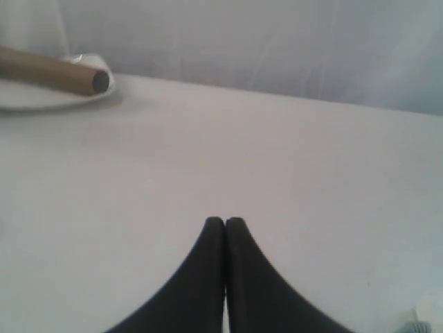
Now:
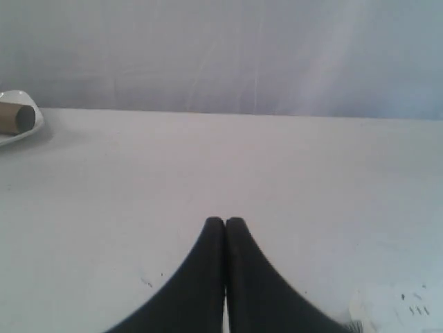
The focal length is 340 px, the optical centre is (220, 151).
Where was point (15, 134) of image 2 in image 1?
[90, 95]
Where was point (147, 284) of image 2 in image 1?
hidden
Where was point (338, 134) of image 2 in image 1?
[409, 131]
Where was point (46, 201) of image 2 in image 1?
[118, 161]
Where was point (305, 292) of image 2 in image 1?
[368, 285]
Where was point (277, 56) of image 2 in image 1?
[353, 41]
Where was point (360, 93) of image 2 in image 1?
[439, 89]
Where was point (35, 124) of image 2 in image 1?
[108, 88]
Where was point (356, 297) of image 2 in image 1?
[426, 298]
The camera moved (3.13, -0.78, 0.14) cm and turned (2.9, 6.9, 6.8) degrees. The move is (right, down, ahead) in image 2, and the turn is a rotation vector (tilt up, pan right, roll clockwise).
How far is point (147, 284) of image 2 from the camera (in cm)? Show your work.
In image 1: hidden, so can't triangulate
Estimated depth ≈ 31.5 cm
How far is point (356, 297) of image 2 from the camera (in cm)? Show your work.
In image 1: (426, 298)
Lens distortion: small
Corrected for the turn = (426, 298) rotated by (-2.9, -6.9, -6.8) degrees = (393, 286)
Shift in x = 393 - 356 = 37 px
Pixels from centre = 393 - 220 = 173 px
Depth = (focal length · move right - pixels from centre · move ahead) / shift = (340 · 3.13 - 173 · 0.14) / 37 = (1064.2 - 24.22) / 37 = 1039.98 / 37 = 28.1 cm
